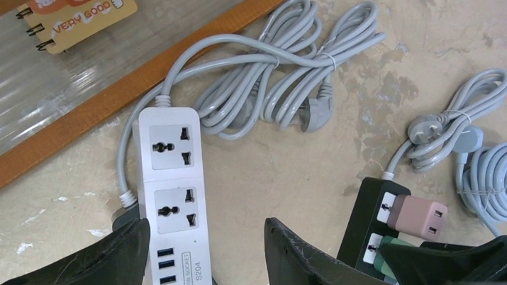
Taking the white power strip as the fixed target, in which direction, right or left, must the plug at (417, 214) travel within the frame?
Answer: left
If you start at the plug and move toward the white power strip in the picture, do you go down or up?
Answer: up
Does the width of the plug fall short of 2 centimetres?
Answer: no
